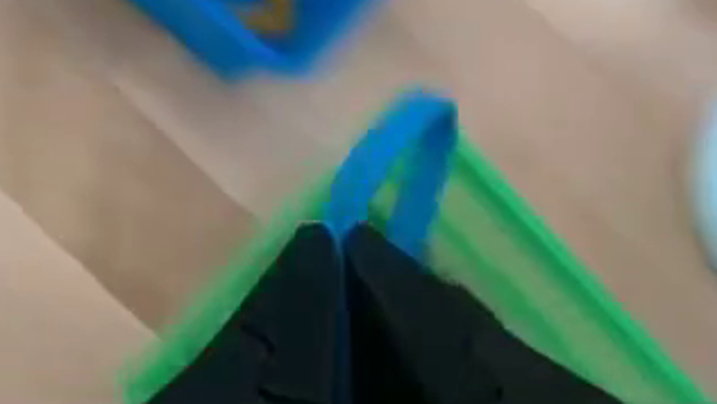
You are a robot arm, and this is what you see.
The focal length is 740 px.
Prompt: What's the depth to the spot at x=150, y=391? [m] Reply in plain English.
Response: The camera is separated from the spot at x=150, y=391 by 0.167 m.

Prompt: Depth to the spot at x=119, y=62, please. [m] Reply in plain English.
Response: The spot at x=119, y=62 sits 0.232 m from the camera.

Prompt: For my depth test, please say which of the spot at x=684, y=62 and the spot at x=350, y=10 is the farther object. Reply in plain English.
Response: Comparing how far the spot at x=684, y=62 and the spot at x=350, y=10 are from the camera, the farther is the spot at x=684, y=62.

